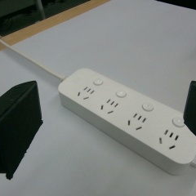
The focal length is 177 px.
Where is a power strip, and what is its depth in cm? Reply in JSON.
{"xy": [130, 118], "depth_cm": 22.4}
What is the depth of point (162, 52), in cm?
37.3
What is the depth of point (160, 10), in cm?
52.3
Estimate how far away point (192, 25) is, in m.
0.45
